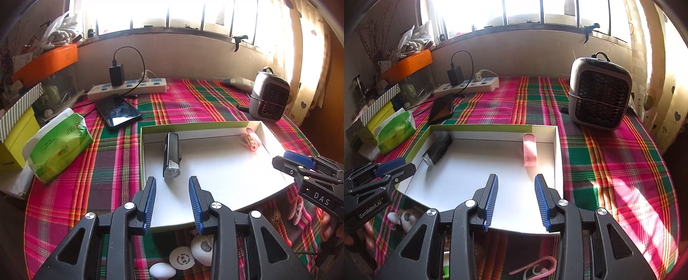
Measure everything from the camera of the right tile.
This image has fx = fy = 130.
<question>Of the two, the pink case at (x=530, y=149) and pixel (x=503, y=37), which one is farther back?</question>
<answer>pixel (x=503, y=37)</answer>
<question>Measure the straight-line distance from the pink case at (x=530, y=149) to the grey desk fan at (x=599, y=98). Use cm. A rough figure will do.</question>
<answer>15 cm</answer>
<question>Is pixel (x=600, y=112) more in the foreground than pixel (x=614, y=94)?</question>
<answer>nope</answer>
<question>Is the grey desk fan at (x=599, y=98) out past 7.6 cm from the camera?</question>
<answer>yep</answer>
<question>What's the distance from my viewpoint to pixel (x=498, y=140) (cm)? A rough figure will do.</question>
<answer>23 cm</answer>
